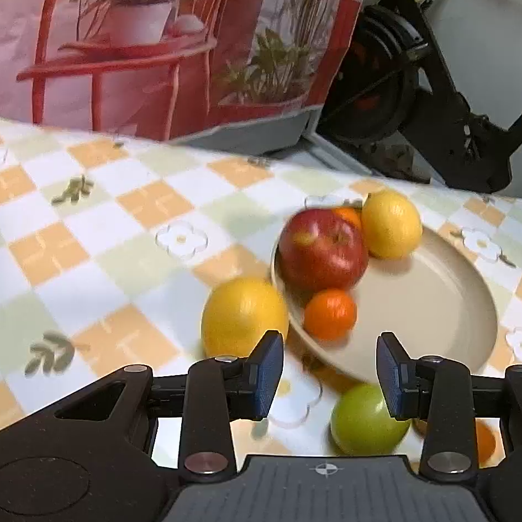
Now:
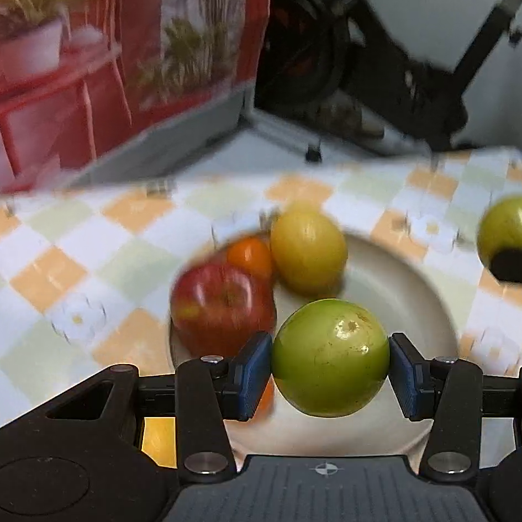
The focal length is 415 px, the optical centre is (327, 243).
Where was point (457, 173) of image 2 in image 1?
[505, 208]
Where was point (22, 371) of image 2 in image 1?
[120, 269]
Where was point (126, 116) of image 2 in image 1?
[205, 107]
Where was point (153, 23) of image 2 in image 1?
[248, 28]
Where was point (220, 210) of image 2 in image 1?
[313, 188]
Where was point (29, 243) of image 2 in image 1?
[137, 172]
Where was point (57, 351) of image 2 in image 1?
[158, 260]
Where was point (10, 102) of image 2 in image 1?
[107, 62]
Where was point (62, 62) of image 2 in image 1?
[163, 40]
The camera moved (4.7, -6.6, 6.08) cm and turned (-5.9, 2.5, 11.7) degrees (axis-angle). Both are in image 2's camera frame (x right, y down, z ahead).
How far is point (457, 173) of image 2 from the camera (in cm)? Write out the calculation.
Same point in image 1: (505, 208)
Lens distortion: too large to triangulate
Estimated depth ≈ 48.6 cm
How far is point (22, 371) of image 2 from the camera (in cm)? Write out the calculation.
Same point in image 1: (120, 269)
Lens distortion: too large to triangulate
Estimated depth ≈ 22.1 cm
